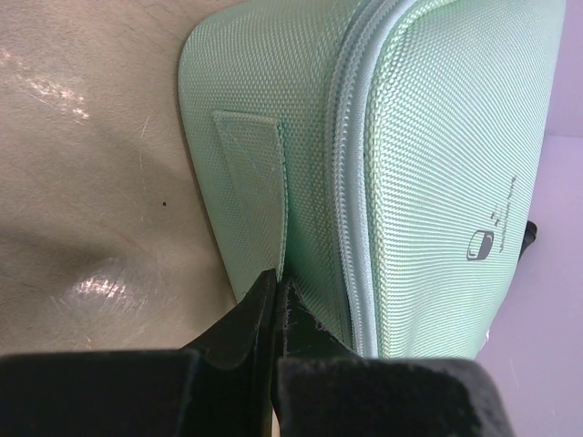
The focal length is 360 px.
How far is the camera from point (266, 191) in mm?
122

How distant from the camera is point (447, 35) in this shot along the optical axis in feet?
0.376

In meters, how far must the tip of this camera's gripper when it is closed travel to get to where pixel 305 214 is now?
0.045

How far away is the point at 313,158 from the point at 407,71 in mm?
37

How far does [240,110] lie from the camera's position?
0.378 ft

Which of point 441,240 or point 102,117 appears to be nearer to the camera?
point 102,117

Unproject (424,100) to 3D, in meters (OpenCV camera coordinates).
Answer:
(0.040, -0.038, 0.111)

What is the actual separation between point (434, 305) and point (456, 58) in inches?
3.97

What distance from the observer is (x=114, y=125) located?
0.129 m

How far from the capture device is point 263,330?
87 millimetres

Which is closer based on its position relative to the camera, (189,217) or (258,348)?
(258,348)

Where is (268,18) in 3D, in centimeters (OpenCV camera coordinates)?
(-0.9, -6.5, 11.3)

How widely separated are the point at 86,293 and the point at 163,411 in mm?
129

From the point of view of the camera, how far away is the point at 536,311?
0.721 metres

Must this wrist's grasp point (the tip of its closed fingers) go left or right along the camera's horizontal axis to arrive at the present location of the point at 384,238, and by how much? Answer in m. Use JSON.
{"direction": "right", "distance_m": 0.036}

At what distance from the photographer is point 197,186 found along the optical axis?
162 mm

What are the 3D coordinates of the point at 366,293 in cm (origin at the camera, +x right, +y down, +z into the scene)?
(2.3, 2.4, 11.6)

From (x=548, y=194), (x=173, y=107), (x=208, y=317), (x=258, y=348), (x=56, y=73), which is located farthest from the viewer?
(x=548, y=194)

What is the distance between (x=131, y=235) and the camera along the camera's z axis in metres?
0.145

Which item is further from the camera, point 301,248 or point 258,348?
point 301,248

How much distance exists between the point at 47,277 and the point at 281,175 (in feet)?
0.303

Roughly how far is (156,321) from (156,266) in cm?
2.8

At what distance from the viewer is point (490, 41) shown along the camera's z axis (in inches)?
5.38

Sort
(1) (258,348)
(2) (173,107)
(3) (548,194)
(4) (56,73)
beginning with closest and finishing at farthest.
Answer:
1. (1) (258,348)
2. (4) (56,73)
3. (2) (173,107)
4. (3) (548,194)

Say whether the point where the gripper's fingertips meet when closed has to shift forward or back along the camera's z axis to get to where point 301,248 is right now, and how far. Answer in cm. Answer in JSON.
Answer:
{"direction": "back", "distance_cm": 2.5}

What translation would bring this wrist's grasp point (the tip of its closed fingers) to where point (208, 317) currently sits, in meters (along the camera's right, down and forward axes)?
(-0.039, 0.026, 0.039)

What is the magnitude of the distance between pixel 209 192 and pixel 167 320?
66mm
